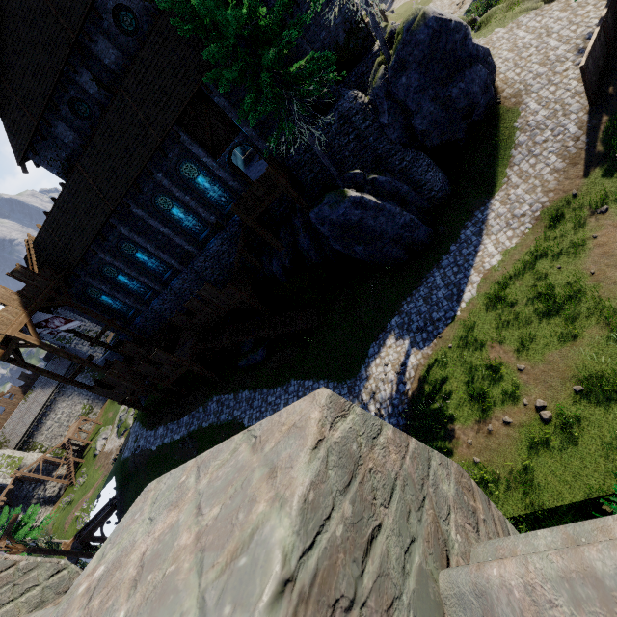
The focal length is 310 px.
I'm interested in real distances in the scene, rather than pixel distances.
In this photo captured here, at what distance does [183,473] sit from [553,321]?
13864mm

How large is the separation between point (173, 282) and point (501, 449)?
77.5ft

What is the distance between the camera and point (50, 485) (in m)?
41.0

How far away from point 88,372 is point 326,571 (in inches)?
2510

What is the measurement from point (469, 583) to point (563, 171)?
18.4 metres

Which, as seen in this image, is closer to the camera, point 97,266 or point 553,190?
point 553,190

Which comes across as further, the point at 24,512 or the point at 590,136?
the point at 24,512

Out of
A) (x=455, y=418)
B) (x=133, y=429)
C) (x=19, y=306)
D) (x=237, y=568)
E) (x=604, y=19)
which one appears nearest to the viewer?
(x=237, y=568)

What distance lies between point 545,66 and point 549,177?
23.3 ft

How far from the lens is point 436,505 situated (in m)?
1.30

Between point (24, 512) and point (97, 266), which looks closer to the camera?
point (97, 266)

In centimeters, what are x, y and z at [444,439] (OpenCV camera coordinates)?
(525, 503, 1188)

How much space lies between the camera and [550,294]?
11.9m

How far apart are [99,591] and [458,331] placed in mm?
14839

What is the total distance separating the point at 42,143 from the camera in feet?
67.6

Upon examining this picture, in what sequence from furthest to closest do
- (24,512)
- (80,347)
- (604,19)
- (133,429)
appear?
1. (80,347)
2. (24,512)
3. (133,429)
4. (604,19)

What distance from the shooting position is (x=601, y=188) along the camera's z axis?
12367mm

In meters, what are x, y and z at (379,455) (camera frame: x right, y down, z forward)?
(0.27, 0.56, 1.18)

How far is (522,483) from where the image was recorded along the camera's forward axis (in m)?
9.62

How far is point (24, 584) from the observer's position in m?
2.93

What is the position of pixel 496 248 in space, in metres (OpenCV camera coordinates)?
(9.04, -2.89, 14.80)

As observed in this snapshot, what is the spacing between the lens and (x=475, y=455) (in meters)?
10.9

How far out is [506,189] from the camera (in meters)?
15.8
